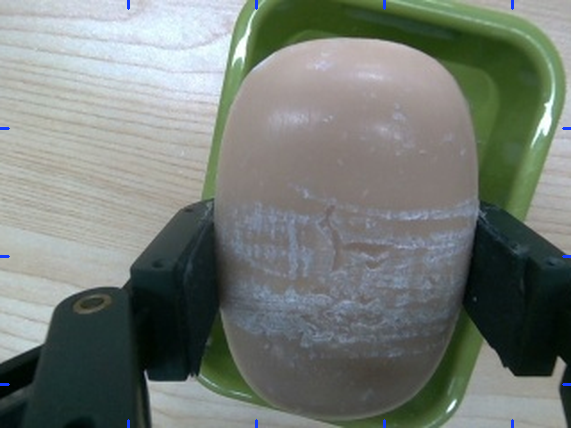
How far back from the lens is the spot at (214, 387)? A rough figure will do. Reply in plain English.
Roughly 5 in.

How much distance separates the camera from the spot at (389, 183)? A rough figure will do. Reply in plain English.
Estimated at 3 in.

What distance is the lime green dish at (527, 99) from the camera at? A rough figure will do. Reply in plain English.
Roughly 4 in.

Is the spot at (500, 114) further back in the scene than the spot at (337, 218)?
Yep.

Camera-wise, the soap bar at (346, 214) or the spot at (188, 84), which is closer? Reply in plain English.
It looks like the soap bar at (346, 214) is nearer.

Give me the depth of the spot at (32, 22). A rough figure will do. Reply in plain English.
Roughly 6 in from the viewpoint.

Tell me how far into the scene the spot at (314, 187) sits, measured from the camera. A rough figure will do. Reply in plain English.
It's roughly 3 in from the lens.

